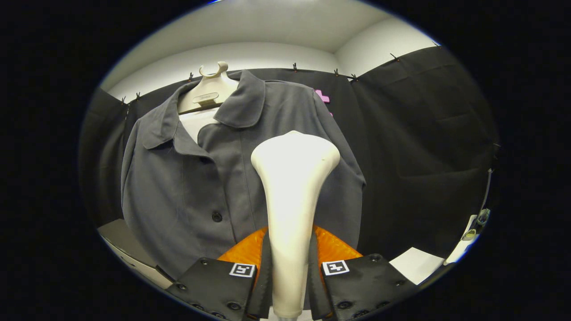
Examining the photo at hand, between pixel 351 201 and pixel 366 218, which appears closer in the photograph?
pixel 351 201

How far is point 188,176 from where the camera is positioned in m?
0.171

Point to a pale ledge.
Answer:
(125,244)

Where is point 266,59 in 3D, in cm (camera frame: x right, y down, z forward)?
(-33.3, -179.4, 154.4)

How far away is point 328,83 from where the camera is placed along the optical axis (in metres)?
1.000

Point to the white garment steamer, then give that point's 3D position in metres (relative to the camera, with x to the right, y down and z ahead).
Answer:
(291, 187), at (0.002, 0.021, 0.128)

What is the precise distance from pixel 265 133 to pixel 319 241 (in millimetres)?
171

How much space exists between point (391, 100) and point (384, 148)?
43.3cm

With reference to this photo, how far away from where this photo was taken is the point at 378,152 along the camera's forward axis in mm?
936

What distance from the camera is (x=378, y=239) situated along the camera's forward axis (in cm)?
84.0

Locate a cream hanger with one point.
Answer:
(209, 92)

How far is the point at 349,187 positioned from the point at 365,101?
1.182 metres

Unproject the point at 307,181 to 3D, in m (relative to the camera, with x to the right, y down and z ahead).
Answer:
(0.017, 0.016, 0.132)

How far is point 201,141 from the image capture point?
17.7 centimetres

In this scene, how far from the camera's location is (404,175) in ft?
2.457

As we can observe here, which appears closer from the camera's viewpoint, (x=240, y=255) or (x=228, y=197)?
(x=240, y=255)

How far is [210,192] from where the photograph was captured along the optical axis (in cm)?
17.6

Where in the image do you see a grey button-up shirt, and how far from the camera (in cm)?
(191, 178), 17.2 cm

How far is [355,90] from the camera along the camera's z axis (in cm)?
107.4

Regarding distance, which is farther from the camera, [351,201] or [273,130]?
[273,130]

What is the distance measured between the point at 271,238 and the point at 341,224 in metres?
0.124
